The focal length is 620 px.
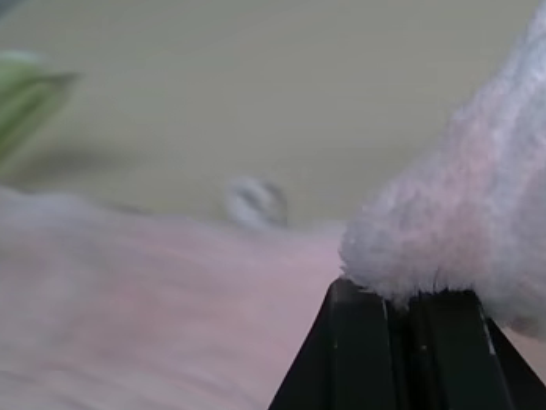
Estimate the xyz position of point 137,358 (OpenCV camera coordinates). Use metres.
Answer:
(-0.051, 0.058, 0.235)

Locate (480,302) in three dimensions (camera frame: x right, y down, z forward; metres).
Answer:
(0.024, 0.011, 0.070)

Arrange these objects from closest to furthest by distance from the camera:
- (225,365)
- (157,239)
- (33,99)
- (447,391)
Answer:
(447,391) < (225,365) < (157,239) < (33,99)

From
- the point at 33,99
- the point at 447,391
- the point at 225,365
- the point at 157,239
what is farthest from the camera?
the point at 33,99

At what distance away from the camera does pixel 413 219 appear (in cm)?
7.7

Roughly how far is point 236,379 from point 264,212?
84 millimetres

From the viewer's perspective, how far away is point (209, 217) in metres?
0.29

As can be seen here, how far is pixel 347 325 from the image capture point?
0.233 ft

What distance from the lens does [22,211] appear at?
34.4 cm

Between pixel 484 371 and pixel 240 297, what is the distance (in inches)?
6.86

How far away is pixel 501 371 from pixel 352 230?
0.03 meters

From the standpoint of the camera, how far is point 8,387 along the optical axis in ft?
0.84

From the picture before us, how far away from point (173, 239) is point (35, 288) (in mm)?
77

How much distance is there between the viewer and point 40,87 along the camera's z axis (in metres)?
0.46

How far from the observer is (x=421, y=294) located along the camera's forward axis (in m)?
0.07

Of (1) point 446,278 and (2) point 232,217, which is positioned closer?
(1) point 446,278

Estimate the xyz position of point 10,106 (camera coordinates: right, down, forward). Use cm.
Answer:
(-18.0, -6.7, 44.8)

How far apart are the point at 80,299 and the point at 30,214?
8.3 cm

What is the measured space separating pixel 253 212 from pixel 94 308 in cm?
7.8

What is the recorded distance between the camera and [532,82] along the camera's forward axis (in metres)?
0.09

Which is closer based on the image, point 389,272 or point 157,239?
point 389,272

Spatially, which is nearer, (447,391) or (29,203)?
(447,391)

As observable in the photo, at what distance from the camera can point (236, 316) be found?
22.7 cm
